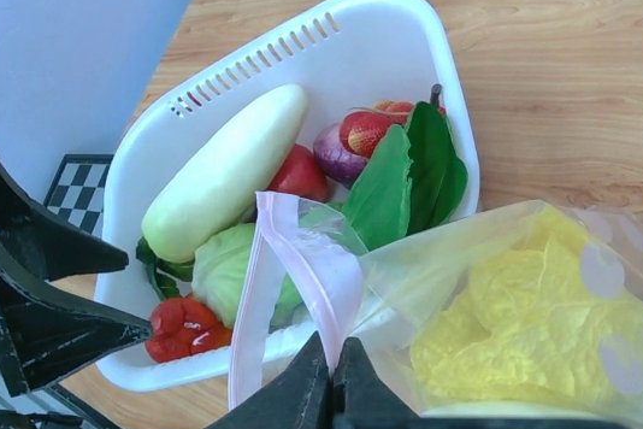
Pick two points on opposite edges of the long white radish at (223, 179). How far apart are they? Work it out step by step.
Actual span ≈ 19.7 cm
Edge pixels: (153, 250), (308, 95)
Span in pixels = √((308 - 153)² + (250 - 95)²) = 219 px
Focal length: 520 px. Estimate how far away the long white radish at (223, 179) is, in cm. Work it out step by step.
Distance from the camera = focal length × actual span / span in pixels = 520 × 19.7 / 219 = 46.8 cm
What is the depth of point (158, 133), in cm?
50.7
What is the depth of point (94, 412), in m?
0.615
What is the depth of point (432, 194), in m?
0.294
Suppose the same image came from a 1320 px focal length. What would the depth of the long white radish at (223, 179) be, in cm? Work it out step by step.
Distance from the camera = focal length × actual span / span in pixels = 1320 × 19.7 / 219 = 118.7 cm
